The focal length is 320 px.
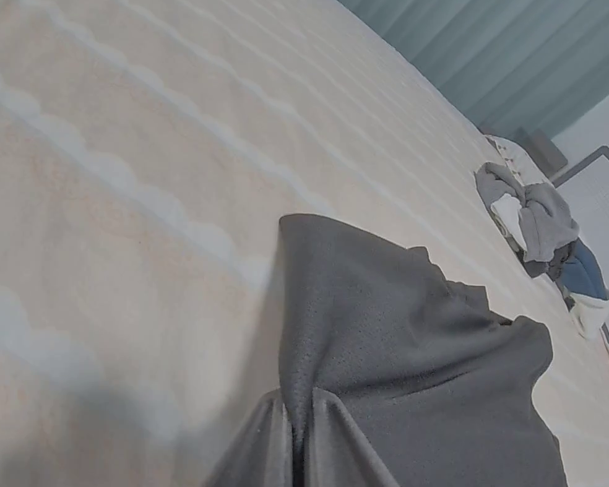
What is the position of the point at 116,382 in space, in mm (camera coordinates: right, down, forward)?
(-59, 44, 88)

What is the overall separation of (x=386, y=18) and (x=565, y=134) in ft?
3.87

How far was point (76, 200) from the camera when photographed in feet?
0.35

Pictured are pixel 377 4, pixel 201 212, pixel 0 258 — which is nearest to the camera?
pixel 0 258

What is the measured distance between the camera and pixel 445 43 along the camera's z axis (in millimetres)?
1270

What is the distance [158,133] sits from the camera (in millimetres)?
153

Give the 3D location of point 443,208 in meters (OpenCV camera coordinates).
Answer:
(0.164, -0.041, 0.360)

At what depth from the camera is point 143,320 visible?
0.10 m

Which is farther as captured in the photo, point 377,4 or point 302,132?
point 377,4

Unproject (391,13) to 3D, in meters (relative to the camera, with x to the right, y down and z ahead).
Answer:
(0.396, -1.026, 1.213)

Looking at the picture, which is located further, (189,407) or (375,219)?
(375,219)

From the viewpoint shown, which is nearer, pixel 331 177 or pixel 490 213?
pixel 331 177

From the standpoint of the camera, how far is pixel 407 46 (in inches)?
51.60

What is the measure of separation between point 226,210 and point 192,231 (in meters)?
0.03

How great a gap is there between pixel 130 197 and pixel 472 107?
1796mm

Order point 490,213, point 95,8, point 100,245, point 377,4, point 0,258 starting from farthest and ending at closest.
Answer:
point 377,4 → point 490,213 → point 95,8 → point 100,245 → point 0,258

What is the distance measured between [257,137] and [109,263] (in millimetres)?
133

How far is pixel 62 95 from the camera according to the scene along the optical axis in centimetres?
12.4

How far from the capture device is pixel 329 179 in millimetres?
233

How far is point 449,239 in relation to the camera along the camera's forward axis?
0.32 meters

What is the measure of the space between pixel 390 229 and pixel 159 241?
0.18 meters

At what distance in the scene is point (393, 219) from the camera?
0.26 m

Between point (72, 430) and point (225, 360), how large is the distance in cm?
5.8
